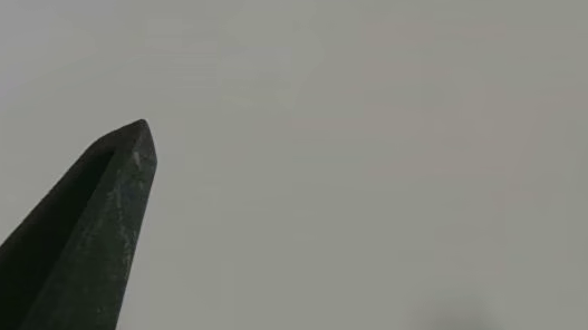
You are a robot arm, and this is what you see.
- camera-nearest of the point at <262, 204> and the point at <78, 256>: The point at <78, 256>
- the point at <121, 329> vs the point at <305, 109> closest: The point at <121, 329>
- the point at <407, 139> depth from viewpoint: 25.5 centimeters
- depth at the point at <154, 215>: 25.2 centimeters
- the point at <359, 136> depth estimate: 26.0 centimeters
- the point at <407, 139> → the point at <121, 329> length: 11.4 centimeters
